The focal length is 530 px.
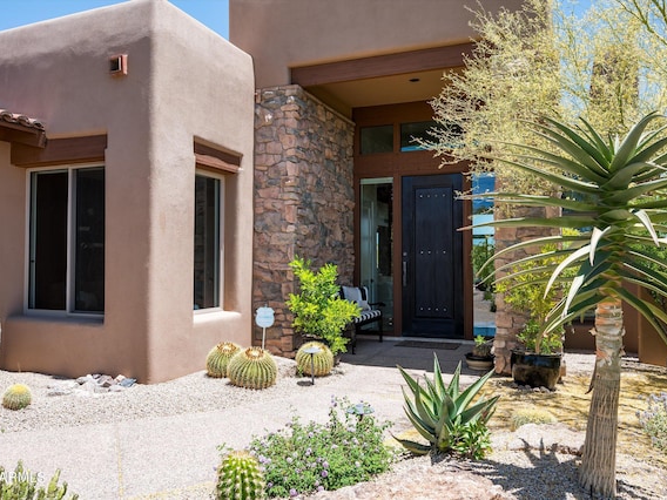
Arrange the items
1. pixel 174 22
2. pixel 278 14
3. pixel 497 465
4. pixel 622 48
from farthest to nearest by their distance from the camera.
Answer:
pixel 278 14 > pixel 174 22 > pixel 622 48 > pixel 497 465

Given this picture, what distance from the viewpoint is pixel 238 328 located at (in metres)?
7.35

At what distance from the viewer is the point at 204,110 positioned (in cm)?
676

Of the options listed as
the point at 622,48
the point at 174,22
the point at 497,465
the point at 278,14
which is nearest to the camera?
the point at 497,465

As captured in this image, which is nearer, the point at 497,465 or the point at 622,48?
the point at 497,465

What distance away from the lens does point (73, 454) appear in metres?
3.89

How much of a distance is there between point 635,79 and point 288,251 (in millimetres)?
4657

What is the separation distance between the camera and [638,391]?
564 cm

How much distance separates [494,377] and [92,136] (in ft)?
18.7

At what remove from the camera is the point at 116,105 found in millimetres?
6197

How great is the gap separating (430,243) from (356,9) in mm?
4021

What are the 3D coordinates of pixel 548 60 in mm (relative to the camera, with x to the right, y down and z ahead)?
(2361, -2077, 5758)

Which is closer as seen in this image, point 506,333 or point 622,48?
point 622,48

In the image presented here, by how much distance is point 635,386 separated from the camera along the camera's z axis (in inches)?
231

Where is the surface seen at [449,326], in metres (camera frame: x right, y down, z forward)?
(2.00, 1.33, 9.11)

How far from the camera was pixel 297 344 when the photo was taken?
25.0ft

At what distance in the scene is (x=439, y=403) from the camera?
130 inches

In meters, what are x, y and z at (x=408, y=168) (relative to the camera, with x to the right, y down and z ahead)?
(1.35, -1.47, 9.50)

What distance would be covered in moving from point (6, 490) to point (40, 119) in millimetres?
5791

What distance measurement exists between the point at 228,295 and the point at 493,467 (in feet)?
16.9

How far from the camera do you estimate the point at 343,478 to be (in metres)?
2.95

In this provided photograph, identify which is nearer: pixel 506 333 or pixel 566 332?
pixel 506 333

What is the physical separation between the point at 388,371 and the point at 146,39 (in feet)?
16.4
